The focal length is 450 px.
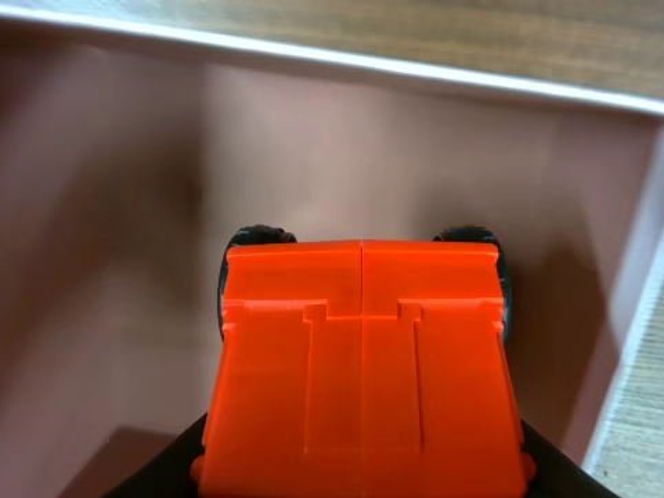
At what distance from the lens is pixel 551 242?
189 mm

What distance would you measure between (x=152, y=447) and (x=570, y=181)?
247 mm

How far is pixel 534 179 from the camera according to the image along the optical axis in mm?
182

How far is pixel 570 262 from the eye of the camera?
0.190m

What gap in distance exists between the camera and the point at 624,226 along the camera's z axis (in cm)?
18.3

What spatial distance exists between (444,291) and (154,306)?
0.182 meters

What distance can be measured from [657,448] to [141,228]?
0.274 meters

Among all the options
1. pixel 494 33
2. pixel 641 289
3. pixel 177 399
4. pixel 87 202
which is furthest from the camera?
pixel 177 399

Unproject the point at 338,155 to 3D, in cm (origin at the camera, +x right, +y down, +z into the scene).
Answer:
(0.3, -4.0, 19.1)

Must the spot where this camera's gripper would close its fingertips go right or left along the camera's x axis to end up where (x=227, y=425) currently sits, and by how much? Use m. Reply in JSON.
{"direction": "left", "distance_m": 0.024}

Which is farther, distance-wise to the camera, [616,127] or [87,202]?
[87,202]

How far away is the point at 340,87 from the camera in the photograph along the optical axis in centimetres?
18.3

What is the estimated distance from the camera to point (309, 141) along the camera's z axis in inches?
7.53

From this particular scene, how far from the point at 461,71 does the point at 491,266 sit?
0.121 metres

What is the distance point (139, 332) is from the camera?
0.231 m

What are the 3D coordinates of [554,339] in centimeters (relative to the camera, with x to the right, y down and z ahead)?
(10.4, 4.2, 20.1)

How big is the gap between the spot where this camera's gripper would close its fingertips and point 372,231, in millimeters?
113

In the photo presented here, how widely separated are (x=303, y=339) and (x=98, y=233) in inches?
6.87

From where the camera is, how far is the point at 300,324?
78mm

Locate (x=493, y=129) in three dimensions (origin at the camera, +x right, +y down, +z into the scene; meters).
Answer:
(0.066, -0.049, 0.179)

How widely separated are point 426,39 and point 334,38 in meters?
0.037

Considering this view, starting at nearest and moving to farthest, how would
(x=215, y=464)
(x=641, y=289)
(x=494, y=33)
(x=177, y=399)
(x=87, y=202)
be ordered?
(x=215, y=464) → (x=494, y=33) → (x=641, y=289) → (x=87, y=202) → (x=177, y=399)

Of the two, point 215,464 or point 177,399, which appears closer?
point 215,464

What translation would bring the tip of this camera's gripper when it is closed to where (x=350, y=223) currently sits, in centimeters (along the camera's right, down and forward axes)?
(0.1, -4.6, 10.5)

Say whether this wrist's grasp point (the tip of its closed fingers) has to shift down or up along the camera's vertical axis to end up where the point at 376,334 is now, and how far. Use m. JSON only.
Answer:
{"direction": "up", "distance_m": 0.020}

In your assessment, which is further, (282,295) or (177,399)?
(177,399)

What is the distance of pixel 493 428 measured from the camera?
0.216 feet
